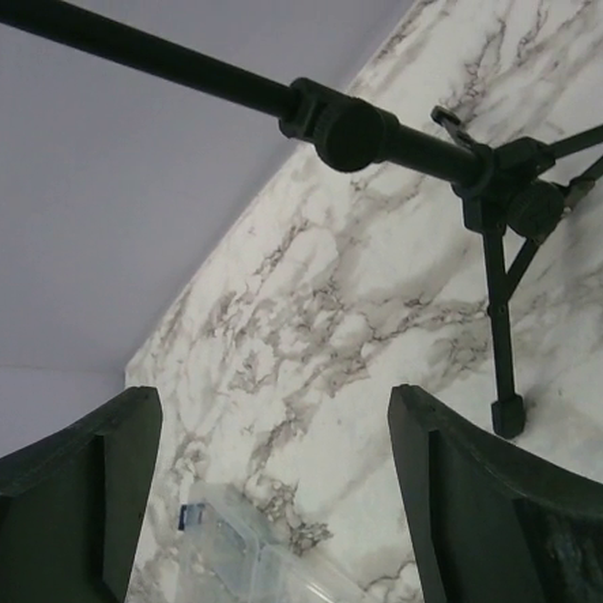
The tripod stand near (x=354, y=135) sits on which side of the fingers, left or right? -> right
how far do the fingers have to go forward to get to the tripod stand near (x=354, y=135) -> 2.6 inches
